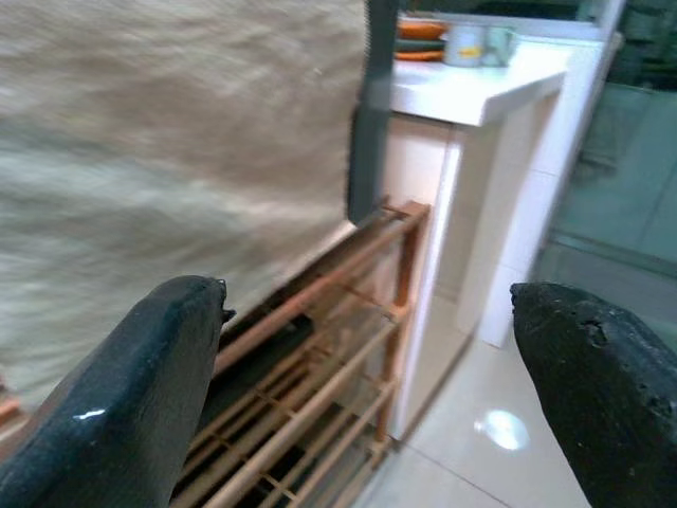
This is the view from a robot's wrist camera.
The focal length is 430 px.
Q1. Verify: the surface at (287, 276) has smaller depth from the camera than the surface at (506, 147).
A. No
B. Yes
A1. B.

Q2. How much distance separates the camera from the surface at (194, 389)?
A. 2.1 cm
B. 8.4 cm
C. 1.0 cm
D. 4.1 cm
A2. B.

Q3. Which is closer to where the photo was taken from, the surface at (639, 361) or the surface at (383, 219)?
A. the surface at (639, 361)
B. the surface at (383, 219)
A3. A.

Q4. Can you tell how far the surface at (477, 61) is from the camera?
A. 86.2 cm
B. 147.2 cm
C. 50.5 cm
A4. A.

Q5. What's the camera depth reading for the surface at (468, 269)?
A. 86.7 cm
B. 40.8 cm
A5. A.

